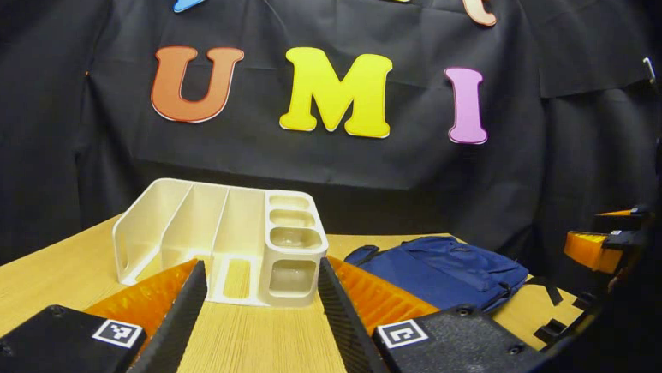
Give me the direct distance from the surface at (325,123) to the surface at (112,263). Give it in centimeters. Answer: 65.9 centimeters
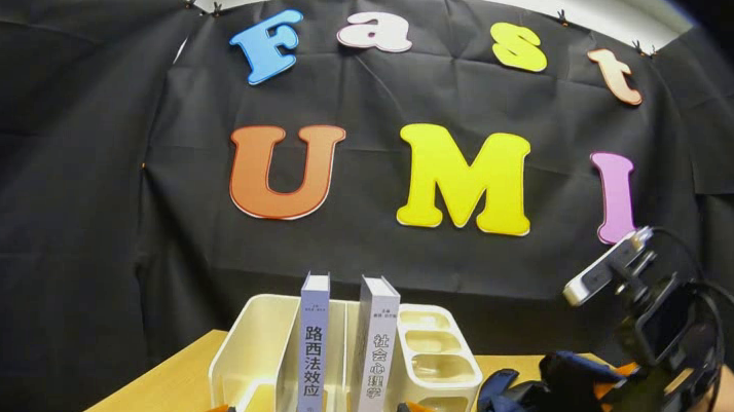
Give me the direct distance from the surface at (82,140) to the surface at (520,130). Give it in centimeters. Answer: 114.6 centimeters
